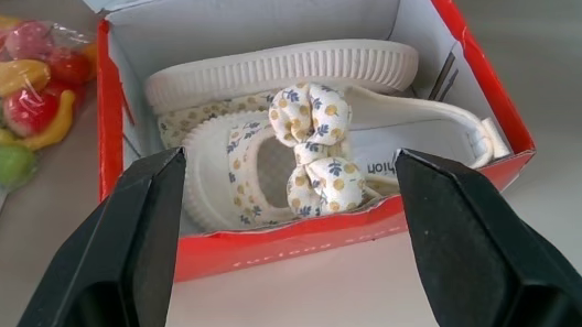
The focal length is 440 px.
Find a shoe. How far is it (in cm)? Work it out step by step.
Position in the image: (313, 156)
Opposite edges: (328, 87), (352, 209)
Apparent size = √((352 − 328)² + (209 − 87)²) = 124 px
Physical size ≈ 5.6 cm
Depth = focal length × physical size / apparent size = 440 × 5.6 / 124 = 19.9 cm
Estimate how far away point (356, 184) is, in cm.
19.1
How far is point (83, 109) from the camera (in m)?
0.327
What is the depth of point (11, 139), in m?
0.286
